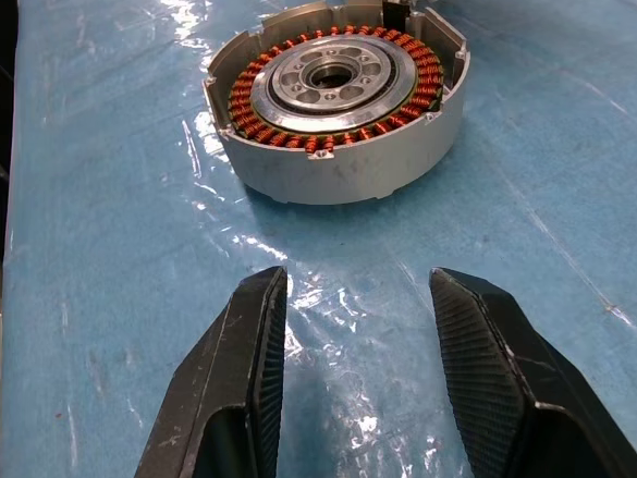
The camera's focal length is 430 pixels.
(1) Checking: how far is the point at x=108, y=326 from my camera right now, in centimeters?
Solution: Approximately 14.2 centimeters
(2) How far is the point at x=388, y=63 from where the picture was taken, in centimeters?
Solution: Approximately 15.3 centimeters
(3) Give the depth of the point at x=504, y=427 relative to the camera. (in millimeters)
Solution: Approximately 68 millimeters
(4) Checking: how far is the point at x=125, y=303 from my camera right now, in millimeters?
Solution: Approximately 146 millimeters
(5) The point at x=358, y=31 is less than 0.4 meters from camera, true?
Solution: Yep
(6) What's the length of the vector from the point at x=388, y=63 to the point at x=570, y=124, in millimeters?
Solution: Approximately 72 millimeters
